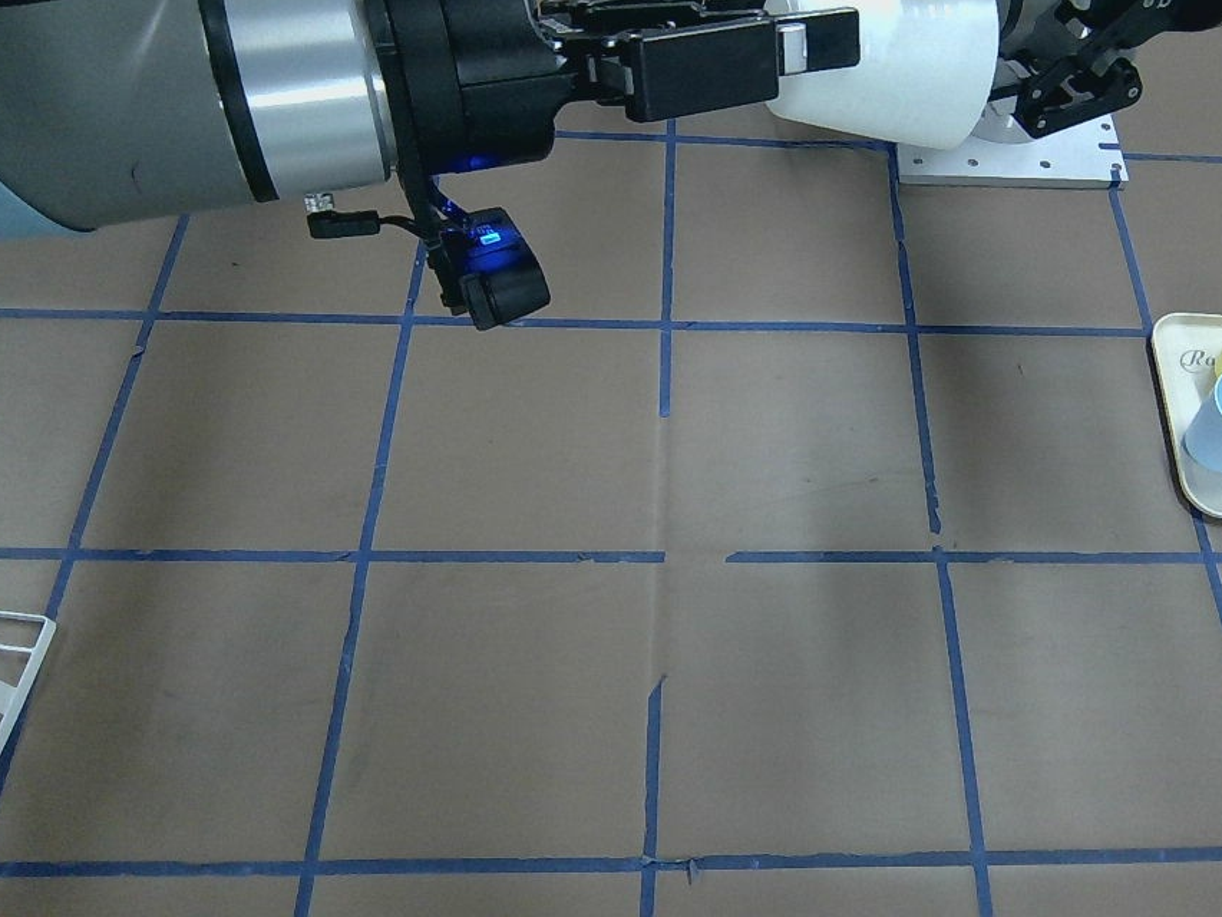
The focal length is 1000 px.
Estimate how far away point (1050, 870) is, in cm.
74.3
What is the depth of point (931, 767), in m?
0.776
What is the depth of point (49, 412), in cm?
89.2
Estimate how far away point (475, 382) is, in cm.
92.9
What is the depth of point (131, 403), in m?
0.902
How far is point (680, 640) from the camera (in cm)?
81.9
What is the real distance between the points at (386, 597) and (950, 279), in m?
0.613
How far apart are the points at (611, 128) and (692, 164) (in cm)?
10.0
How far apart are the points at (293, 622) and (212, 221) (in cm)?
44.3
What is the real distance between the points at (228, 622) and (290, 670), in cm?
6.6
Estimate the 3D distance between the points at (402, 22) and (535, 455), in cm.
58.8
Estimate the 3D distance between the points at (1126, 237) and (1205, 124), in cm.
22.0
